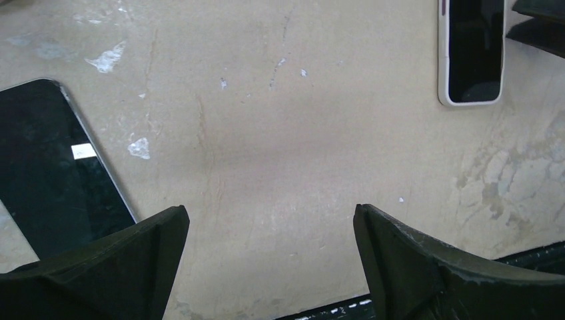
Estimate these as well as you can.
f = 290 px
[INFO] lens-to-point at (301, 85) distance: 26 cm
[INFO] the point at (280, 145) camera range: 26 cm
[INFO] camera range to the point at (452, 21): 27 cm
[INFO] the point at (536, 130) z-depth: 34 cm
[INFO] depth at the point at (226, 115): 24 cm
